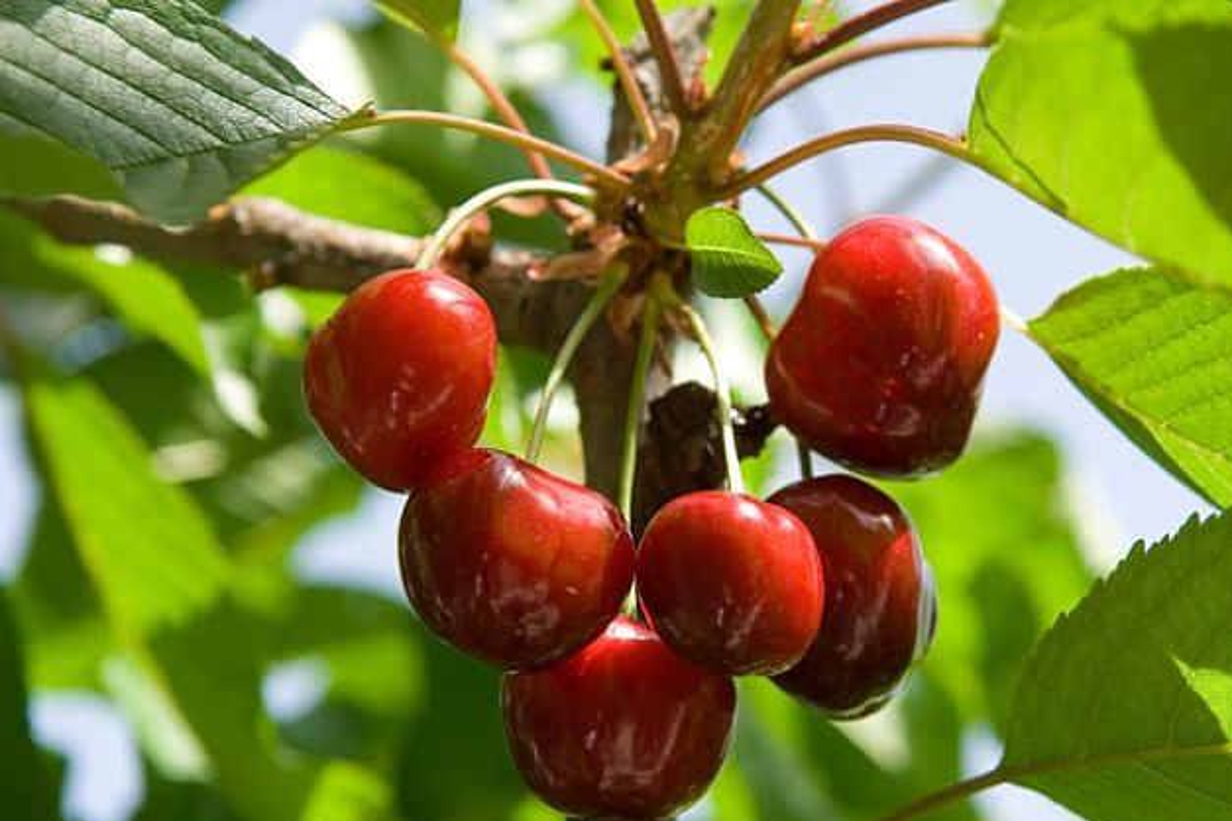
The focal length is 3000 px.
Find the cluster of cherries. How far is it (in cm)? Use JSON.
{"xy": [700, 547], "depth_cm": 28.8}
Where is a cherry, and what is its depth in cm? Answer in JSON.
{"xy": [885, 348], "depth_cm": 29.9}
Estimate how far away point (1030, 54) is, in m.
0.253
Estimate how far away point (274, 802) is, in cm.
43.2
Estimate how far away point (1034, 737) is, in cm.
32.4
